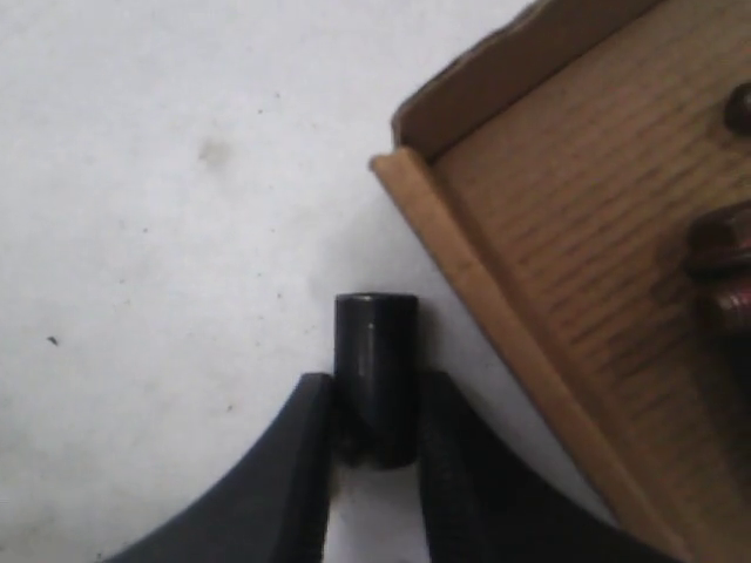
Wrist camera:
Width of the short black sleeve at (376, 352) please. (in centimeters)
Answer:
Close to 1.7 cm.
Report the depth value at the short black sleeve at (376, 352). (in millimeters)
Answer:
Around 111 mm.
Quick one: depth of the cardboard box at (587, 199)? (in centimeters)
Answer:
12.4 cm, roughly.
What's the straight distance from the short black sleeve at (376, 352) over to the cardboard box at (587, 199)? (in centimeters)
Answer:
My estimate is 5.6 cm.
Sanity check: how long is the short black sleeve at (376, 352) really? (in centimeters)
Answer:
Estimated 3.3 cm.
